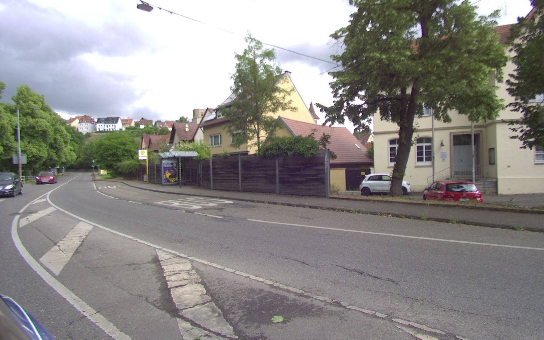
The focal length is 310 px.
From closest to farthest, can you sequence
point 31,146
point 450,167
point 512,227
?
point 512,227
point 450,167
point 31,146

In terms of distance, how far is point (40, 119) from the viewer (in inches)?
2026

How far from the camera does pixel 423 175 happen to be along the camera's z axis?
924 inches

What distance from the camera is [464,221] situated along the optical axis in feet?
25.4

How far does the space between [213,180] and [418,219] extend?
1368 cm

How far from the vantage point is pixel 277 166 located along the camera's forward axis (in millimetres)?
15348

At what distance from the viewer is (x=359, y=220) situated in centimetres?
872

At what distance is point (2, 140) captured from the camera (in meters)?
35.5

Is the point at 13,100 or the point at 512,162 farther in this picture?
the point at 13,100

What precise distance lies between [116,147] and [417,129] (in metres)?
45.3

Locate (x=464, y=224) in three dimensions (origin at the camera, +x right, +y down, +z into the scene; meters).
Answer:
(4.81, 1.32, 7.67)

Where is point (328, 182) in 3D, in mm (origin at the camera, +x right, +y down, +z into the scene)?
(2422, 513, 13231)

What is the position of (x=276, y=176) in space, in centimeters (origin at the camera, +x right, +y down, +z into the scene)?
(21, 31, 1547)

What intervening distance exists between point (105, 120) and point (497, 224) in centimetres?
3857

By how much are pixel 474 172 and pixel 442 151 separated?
9.17 feet

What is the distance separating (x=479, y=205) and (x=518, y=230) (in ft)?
8.33

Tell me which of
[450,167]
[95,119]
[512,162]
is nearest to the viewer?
[512,162]

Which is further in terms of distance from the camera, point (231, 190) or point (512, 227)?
point (231, 190)

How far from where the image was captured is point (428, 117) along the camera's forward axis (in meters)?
23.2

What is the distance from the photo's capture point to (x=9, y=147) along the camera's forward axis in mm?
35665

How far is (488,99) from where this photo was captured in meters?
12.3

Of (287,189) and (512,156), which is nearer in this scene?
(287,189)

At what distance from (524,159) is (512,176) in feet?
3.79
